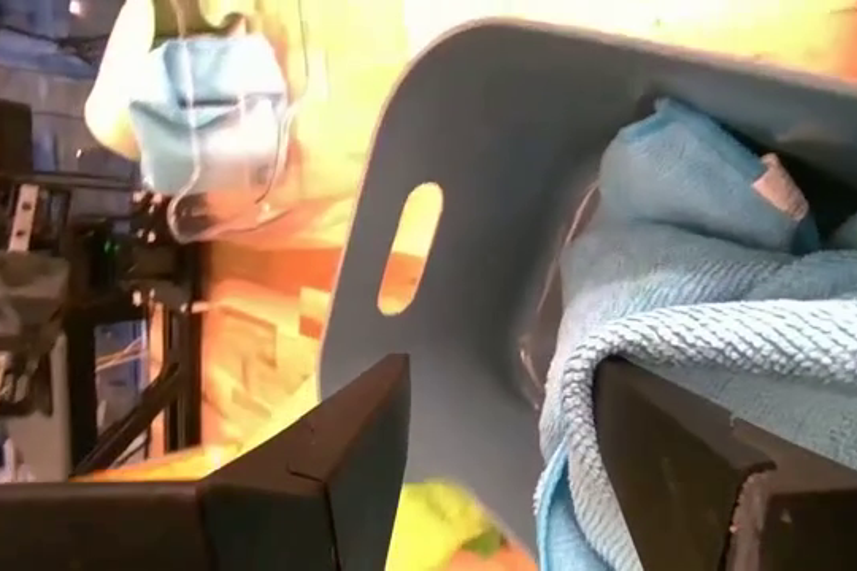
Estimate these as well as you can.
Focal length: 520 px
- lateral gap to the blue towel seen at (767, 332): Right by 4 centimeters
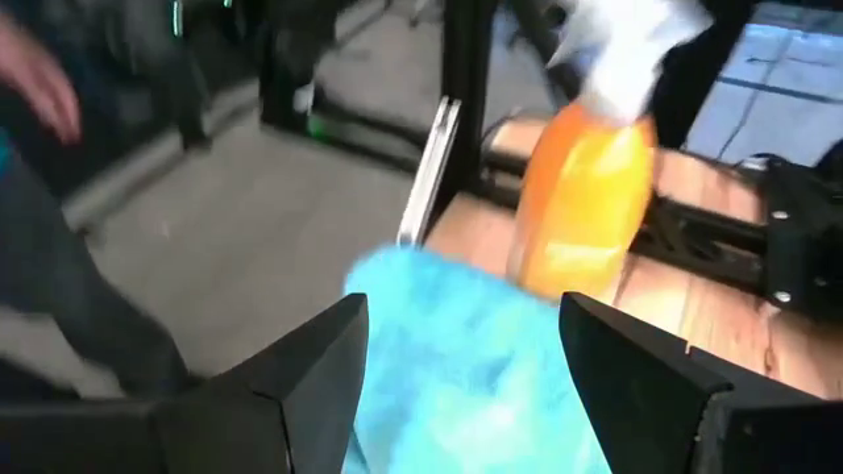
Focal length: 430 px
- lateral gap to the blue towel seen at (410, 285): Left by 3 centimeters
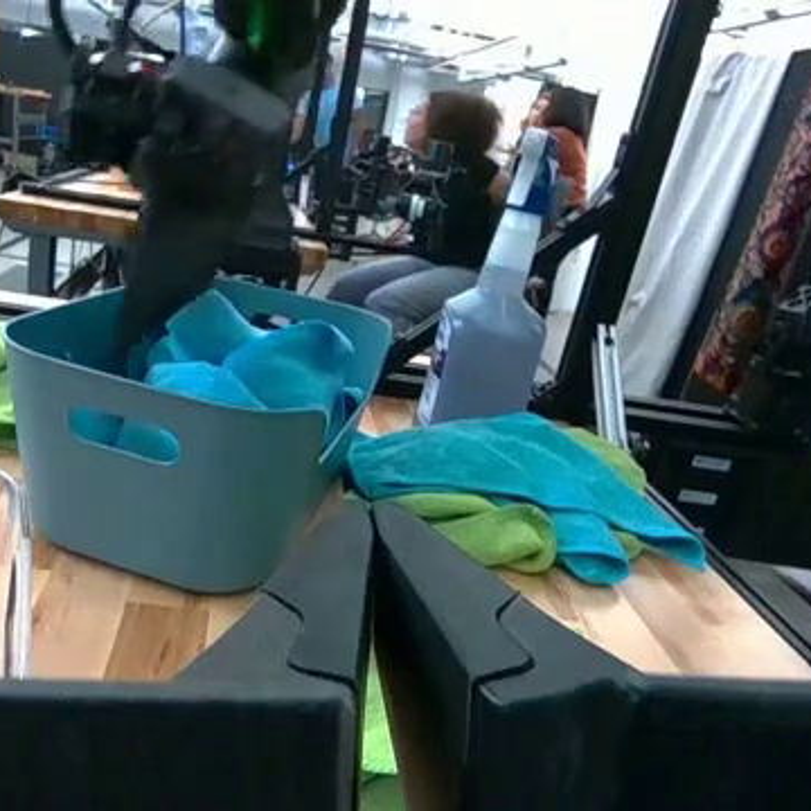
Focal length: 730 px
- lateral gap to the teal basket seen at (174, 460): Left by 8 centimeters
